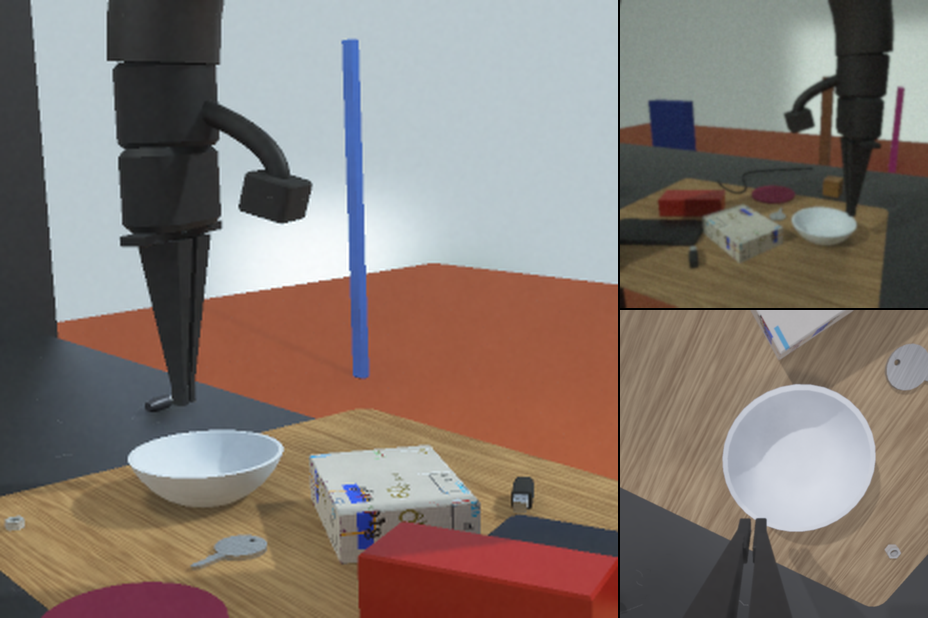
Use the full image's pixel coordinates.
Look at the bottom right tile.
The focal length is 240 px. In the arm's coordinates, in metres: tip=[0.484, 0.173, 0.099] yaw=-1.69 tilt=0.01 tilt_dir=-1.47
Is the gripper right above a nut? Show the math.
Nut: at (894, 553)
Spot straight below the gripper: (756, 502)
Offset right in the image ≈ 0.110 m
Offset up in the image ≈ -0.056 m
Image right, in the arm's axes = (cos(yaw), sin(yaw)) = (cos(-1.69), sin(-1.69)) = (-0.119, -0.993)
Image up, in the arm's axes = (-sin(yaw), cos(yaw)) = (0.993, -0.119)
Move = offset right * image right + offset up * image up = 0.110 * (-0.119, -0.993) + (-0.056) * (0.993, -0.119) = (-0.069, -0.103) m
New position = tip + move = (0.484, 0.173) + (-0.069, -0.103) = (0.415, 0.070) m
Distance to move = sqrt((-0.069)^2 + (-0.103)^2) = 0.124 m
Lined up (within 0.02 m)? 0.124 >= 0.02, so no
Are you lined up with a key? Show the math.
Key: at (911, 368)
Spot straight below the gripper: (756, 502)
Offset right in the image ≈ 0.103 m
Offset up in the image ≈ 0.085 m
Image right, in the arm's axes = (cos(yaw), sin(yaw)) = (cos(-1.69), sin(-1.69)) = (-0.119, -0.993)
Image up, in the arm's axes = (-sin(yaw), cos(yaw)) = (0.993, -0.119)
Move = offset right * image right + offset up * image up = 0.103 * (-0.119, -0.993) + 0.085 * (0.993, -0.119) = (0.072, -0.112) m
New position = tip + move = (0.484, 0.173) + (0.072, -0.112) = (0.556, 0.061) m
Distance to move = sqrt(0.072^2 + (-0.112)^2) = 0.133 m
Lined up (within 0.02 m)? 0.133 >= 0.02, so no
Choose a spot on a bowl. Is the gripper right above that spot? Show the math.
Bowl: at (799, 458)
Spot straight below the gripper: (756, 502)
Offset right in the image ≈ 0.031 m
Offset up in the image ≈ 0.027 m
Image right, in the arm's axes = (cos(yaw), sin(yaw)) = (cos(-1.69), sin(-1.69)) = (-0.119, -0.993)
Image up, in the arm's axes = (-sin(yaw), cos(yaw)) = (0.993, -0.119)
Move = offset right * image right + offset up * image up = 0.031 * (-0.119, -0.993) + 0.027 * (0.993, -0.119) = (0.023, -0.034) m
New position = tip + move = (0.484, 0.173) + (0.023, -0.034) = (0.507, 0.139) m
Distance to move = sqrt(0.023^2 + (-0.034)^2) = 0.041 m
Lined up (within 0.02 m)? 0.041 >= 0.02, so no
